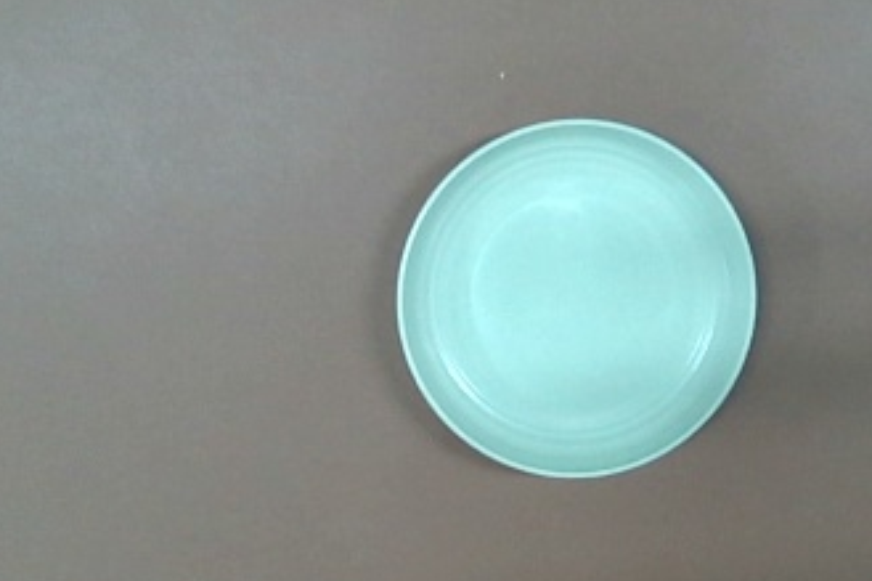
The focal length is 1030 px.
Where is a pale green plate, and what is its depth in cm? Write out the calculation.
Location: (576, 279)
Endpoints: (398, 298), (754, 298)
Size in the image = 754 − 398 = 356 px
Physical size ≈ 17.9 cm
Distance from the camera = focal length × physical size / size in the image = 1030 × 17.9 / 356 = 51.8 cm
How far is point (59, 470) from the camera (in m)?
0.55
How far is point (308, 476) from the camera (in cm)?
54.9
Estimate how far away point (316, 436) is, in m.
0.55
